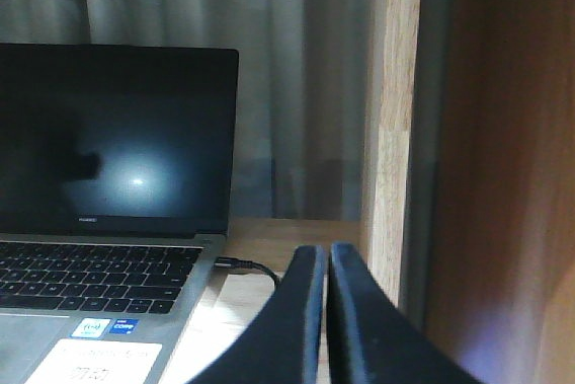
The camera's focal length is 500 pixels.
**In the wrist view, how should the gripper be shifted to sit in line with the paper at (104, 369) in cm?**
left: 15.6cm, down: 20.4cm

**How far past the fingertips, in the pointing direction, is the paper at (104, 369) in cm?**
about 18.6cm

